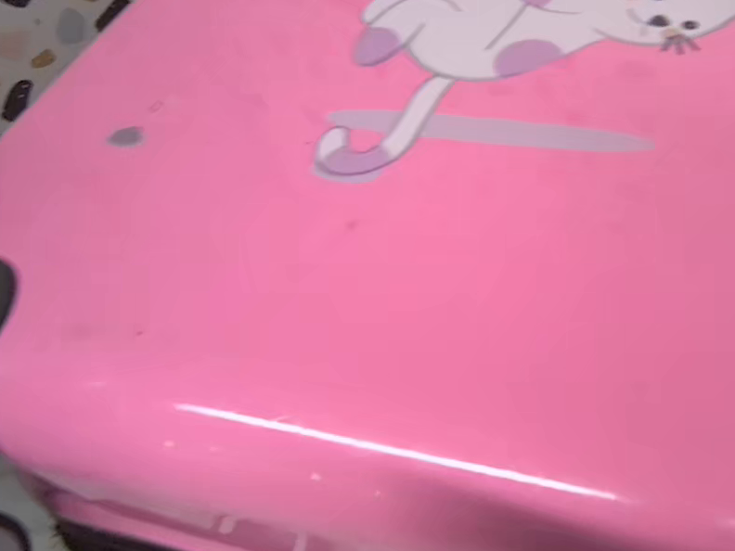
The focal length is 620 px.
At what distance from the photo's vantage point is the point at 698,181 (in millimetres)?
152

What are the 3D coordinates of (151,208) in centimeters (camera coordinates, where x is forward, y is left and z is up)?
(21.1, 5.9, 1.9)

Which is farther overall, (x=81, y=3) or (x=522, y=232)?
(x=81, y=3)

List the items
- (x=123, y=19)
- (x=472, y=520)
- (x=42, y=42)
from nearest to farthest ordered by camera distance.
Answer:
1. (x=472, y=520)
2. (x=123, y=19)
3. (x=42, y=42)

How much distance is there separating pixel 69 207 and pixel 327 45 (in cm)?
9.3

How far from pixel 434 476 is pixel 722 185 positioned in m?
0.102

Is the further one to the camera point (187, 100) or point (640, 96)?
point (187, 100)

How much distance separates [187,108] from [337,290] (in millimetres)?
99

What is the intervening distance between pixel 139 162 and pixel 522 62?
0.125 meters

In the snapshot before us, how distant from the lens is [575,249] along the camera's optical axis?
0.153m

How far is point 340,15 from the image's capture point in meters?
0.246

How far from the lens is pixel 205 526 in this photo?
0.668 ft

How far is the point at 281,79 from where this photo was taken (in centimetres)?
23.0

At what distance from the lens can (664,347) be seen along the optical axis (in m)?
0.132

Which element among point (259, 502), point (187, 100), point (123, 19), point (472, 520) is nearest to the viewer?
point (472, 520)

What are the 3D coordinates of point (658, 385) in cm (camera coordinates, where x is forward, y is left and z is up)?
(12.8, -6.4, -2.3)

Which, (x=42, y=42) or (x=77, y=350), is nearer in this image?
(x=77, y=350)

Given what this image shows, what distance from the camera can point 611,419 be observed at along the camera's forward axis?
12.9 centimetres

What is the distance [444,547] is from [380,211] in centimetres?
8.4

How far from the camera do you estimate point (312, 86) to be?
0.224 meters

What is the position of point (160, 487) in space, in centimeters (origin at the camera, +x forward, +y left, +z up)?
(18.8, 5.0, -5.1)

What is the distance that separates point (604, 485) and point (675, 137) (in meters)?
0.096

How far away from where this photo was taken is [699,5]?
0.634ft
